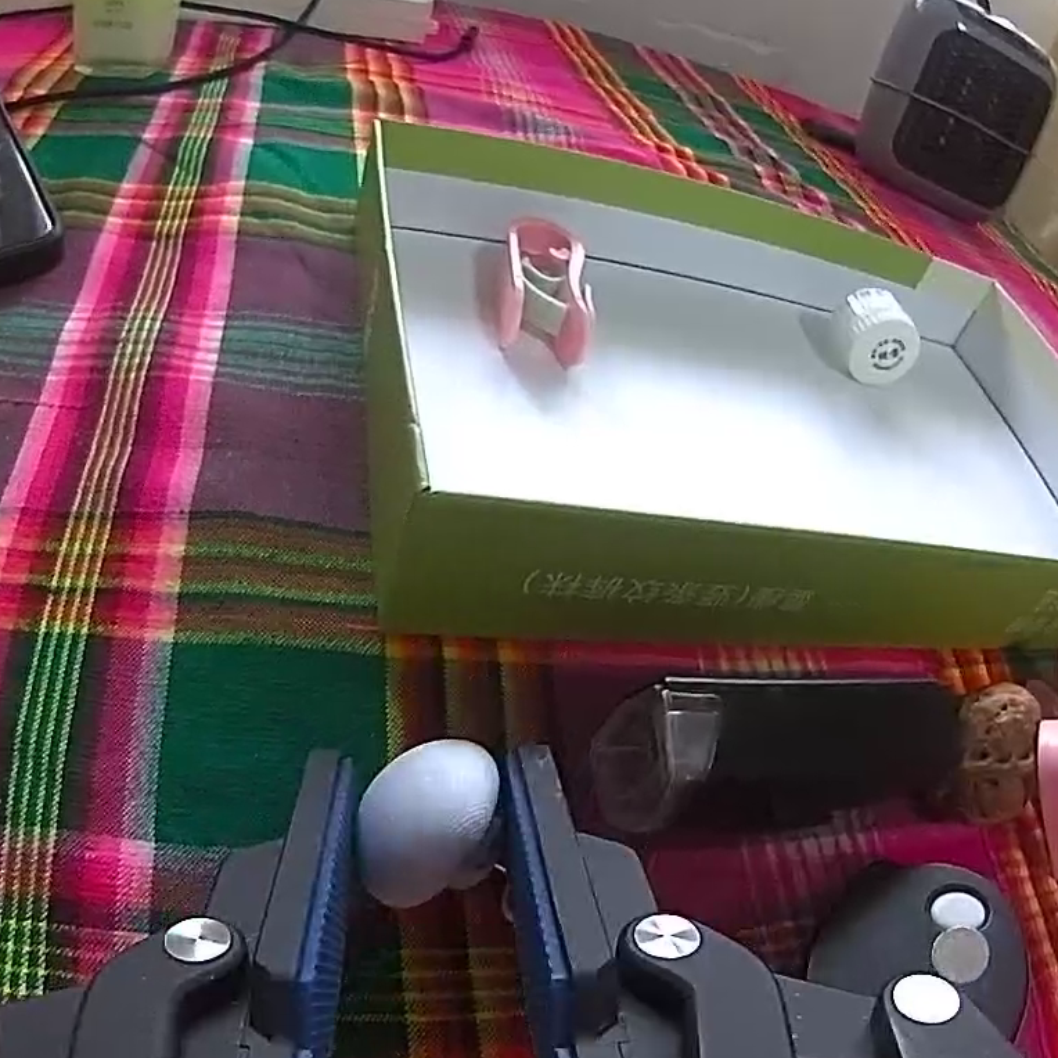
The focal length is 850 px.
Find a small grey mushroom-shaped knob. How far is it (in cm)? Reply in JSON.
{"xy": [429, 820], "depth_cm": 11.1}
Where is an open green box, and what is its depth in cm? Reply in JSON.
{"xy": [758, 572], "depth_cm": 14.5}
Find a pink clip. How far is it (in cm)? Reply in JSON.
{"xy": [540, 291], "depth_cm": 21.5}
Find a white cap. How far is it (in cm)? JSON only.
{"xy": [873, 333], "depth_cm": 23.2}
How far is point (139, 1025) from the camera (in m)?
0.06
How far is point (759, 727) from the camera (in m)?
0.12
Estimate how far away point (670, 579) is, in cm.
14.5
